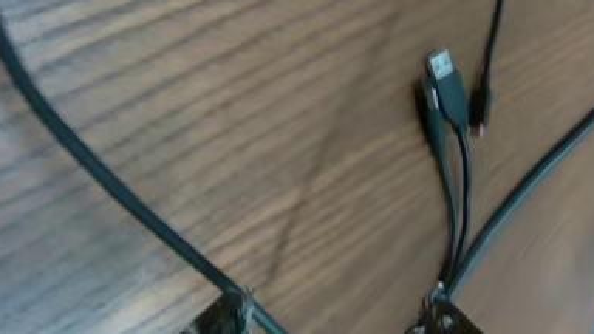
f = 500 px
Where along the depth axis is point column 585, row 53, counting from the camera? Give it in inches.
~16.4 in
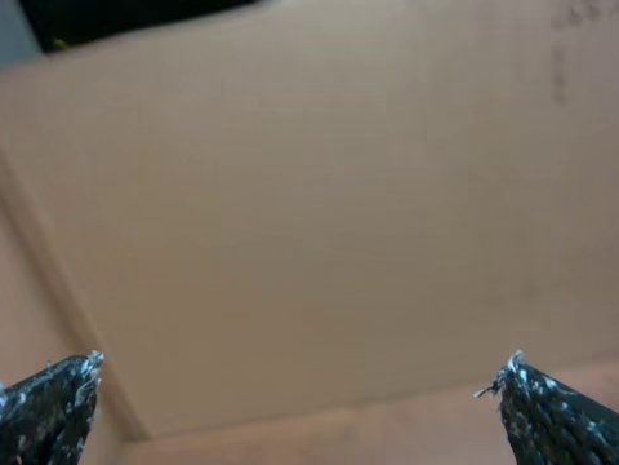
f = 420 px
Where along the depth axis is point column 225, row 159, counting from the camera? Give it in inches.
~26.6 in
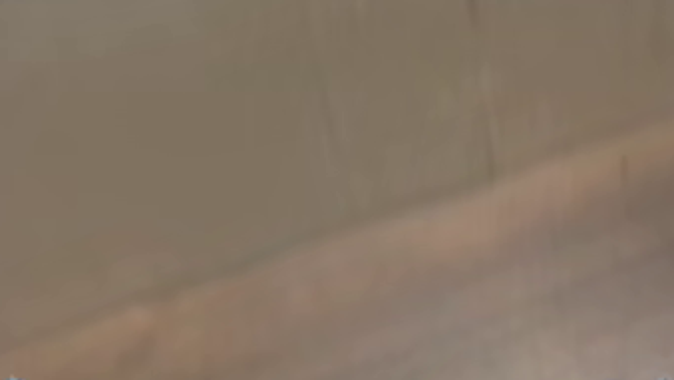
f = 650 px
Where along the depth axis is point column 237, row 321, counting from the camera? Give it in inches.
~23.1 in
